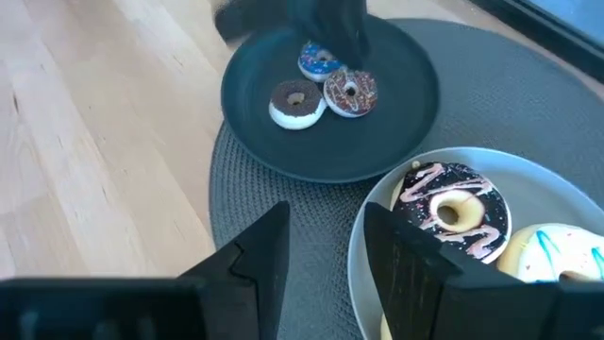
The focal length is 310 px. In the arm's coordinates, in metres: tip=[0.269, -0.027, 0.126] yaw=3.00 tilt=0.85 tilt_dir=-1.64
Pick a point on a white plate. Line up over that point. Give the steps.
White plate: at (360, 268)
Where the gripper would land: (329, 280)
Offset right in the picture: about 0.021 m
Offset up in the picture: about 0.005 m
Picture right, in the arm's axes = (cos(yaw), sin(yaw)) = (cos(3.00), sin(3.00)) = (-0.990, 0.141)
Picture up, in the arm's axes = (-sin(yaw), cos(yaw)) = (-0.141, -0.990)
Move = offset right * picture right + offset up * picture up = 0.021 * (-0.990, 0.141) + 0.005 * (-0.141, -0.990) = (-0.021, -0.002) m
Target = tip + move = (0.269, -0.027) + (-0.021, -0.002) = (0.248, -0.029) m
Length of the move = sqrt((-0.021)^2 + (-0.002)^2) = 0.021 m
Already lined up (within 0.02 m)? 0.021 >= 0.02, so no
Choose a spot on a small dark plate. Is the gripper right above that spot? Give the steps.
Small dark plate: at (311, 153)
Where the gripper would land: (329, 280)
Offset right in the picture: about -0.011 m
Offset up in the picture: about 0.104 m
Picture right, in the arm's axes = (cos(yaw), sin(yaw)) = (cos(3.00), sin(3.00)) = (-0.990, 0.141)
Picture up, in the arm's axes = (-sin(yaw), cos(yaw)) = (-0.141, -0.990)
Move = offset right * picture right + offset up * picture up = -0.011 * (-0.990, 0.141) + 0.104 * (-0.141, -0.990) = (-0.004, -0.105) m
Target = tip + move = (0.269, -0.027) + (-0.004, -0.105) = (0.265, -0.132) m
Length of the move = sqrt((-0.004)^2 + (-0.105)^2) = 0.105 m
Lined up (within 0.02 m)? 0.105 >= 0.02, so no
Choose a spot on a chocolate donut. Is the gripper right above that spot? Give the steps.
Chocolate donut: at (453, 213)
Where the gripper would land: (329, 280)
Offset right in the picture: about 0.096 m
Offset up in the picture: about 0.044 m
Picture right, in the arm's axes = (cos(yaw), sin(yaw)) = (cos(3.00), sin(3.00)) = (-0.990, 0.141)
Picture up, in the arm's axes = (-sin(yaw), cos(yaw)) = (-0.141, -0.990)
Move = offset right * picture right + offset up * picture up = 0.096 * (-0.990, 0.141) + 0.044 * (-0.141, -0.990) = (-0.101, -0.030) m
Target = tip + move = (0.269, -0.027) + (-0.101, -0.030) = (0.168, -0.057) m
Length of the move = sqrt((-0.101)^2 + (-0.030)^2) = 0.105 m
Lined up (within 0.02 m)? 0.105 >= 0.02, so no
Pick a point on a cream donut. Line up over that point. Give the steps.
Cream donut: at (557, 255)
Where the gripper would land: (329, 280)
Offset right in the picture: about 0.148 m
Offset up in the picture: about 0.009 m
Picture right, in the arm's axes = (cos(yaw), sin(yaw)) = (cos(3.00), sin(3.00)) = (-0.990, 0.141)
Picture up, in the arm's axes = (-sin(yaw), cos(yaw)) = (-0.141, -0.990)
Move = offset right * picture right + offset up * picture up = 0.148 * (-0.990, 0.141) + 0.009 * (-0.141, -0.990) = (-0.148, 0.012) m
Target = tip + move = (0.269, -0.027) + (-0.148, 0.012) = (0.121, -0.015) m
Length of the move = sqrt((-0.148)^2 + 0.012^2) = 0.148 m
Already lined up (within 0.02 m)? 0.148 >= 0.02, so no
